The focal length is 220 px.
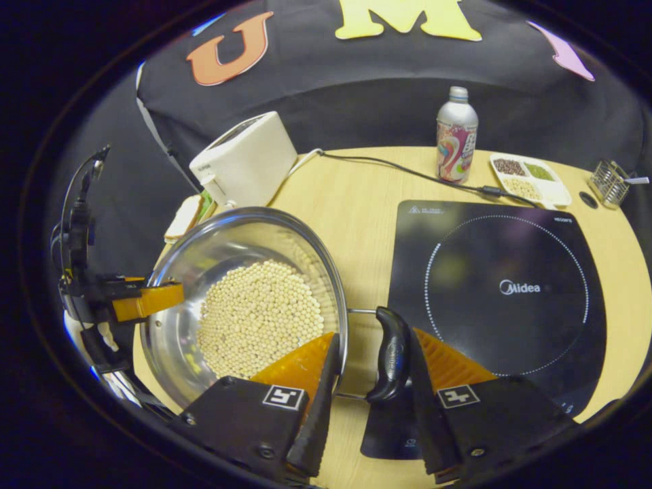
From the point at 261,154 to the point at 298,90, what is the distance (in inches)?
11.15

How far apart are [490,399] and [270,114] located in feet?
1.852

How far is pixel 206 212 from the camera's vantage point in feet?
1.532

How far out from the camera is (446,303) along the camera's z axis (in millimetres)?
181

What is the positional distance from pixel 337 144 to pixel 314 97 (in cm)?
18.0

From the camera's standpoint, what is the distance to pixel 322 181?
441 mm

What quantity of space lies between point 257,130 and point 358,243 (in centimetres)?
31.0

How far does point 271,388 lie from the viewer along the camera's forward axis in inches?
2.78

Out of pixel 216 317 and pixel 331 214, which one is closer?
pixel 216 317

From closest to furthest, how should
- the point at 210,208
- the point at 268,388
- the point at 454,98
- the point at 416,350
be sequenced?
1. the point at 268,388
2. the point at 416,350
3. the point at 454,98
4. the point at 210,208

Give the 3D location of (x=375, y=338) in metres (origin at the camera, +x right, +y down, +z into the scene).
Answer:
(0.050, 0.117, 0.216)

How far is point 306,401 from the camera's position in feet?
0.217

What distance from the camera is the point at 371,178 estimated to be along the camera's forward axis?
40.1cm

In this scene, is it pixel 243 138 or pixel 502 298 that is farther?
pixel 243 138

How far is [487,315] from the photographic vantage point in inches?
6.10

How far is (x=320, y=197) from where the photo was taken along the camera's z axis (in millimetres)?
409

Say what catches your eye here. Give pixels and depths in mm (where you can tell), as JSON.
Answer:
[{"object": "printed bottle", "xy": [456, 139], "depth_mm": 255}, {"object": "black induction cooktop", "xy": [510, 285], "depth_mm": 159}, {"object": "wire holder", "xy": [608, 183]}, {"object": "power cord", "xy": [401, 170]}, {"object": "pot", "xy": [218, 244], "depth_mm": 251}, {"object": "snack tray", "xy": [530, 180], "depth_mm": 258}]

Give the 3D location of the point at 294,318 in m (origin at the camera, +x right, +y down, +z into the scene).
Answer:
(-0.034, 0.084, 0.211)
